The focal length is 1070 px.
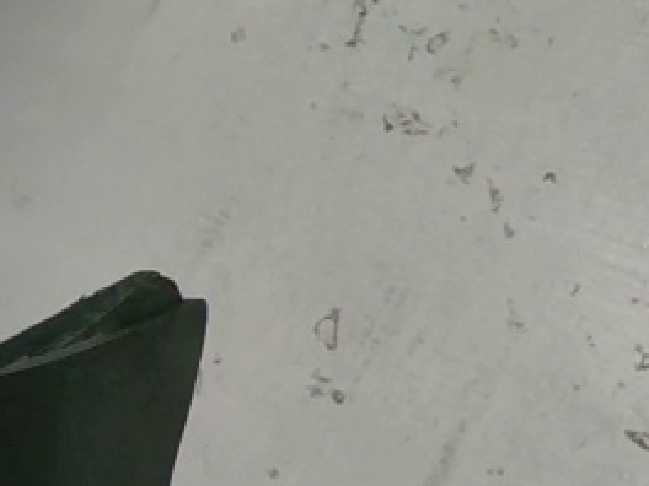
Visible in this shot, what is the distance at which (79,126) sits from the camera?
49.4cm

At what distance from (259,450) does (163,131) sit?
0.149 metres

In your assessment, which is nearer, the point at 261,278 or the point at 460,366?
the point at 460,366

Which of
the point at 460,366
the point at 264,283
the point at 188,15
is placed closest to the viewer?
the point at 460,366

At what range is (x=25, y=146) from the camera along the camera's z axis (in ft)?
1.681

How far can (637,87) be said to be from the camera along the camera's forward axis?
0.338 meters

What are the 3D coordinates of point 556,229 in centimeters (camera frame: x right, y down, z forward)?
(7.6, -0.4, 34.1)

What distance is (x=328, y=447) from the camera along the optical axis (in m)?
0.368

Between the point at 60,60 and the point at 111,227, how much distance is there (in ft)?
0.333

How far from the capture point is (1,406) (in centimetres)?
10.1

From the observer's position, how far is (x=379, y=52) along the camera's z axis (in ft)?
1.336

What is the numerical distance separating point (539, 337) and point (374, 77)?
0.414 ft

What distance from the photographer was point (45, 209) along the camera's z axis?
0.489 meters

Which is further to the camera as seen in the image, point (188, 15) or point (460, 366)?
point (188, 15)

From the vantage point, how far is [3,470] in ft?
0.326

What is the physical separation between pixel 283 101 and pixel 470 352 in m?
0.137

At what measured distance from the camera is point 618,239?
1.073 ft

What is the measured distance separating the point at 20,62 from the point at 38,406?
0.455 meters

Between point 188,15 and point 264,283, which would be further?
point 188,15

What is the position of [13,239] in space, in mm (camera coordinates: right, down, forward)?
(-133, -3, 497)

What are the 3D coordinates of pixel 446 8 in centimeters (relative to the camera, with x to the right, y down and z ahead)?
(4.6, -8.8, 39.4)

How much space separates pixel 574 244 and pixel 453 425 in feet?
0.227

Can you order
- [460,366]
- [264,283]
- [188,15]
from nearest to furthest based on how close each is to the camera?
1. [460,366]
2. [264,283]
3. [188,15]
